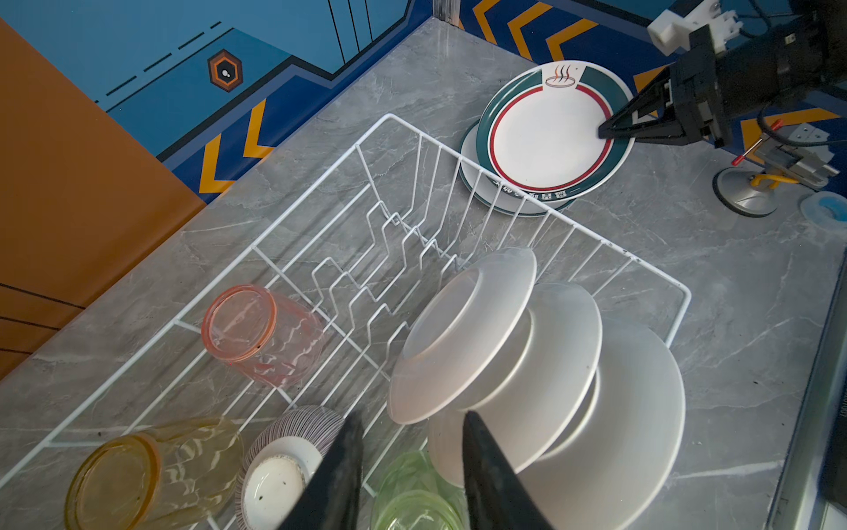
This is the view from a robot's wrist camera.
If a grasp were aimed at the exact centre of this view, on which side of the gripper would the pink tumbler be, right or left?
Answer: left
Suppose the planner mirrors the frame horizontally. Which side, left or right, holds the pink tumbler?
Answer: right
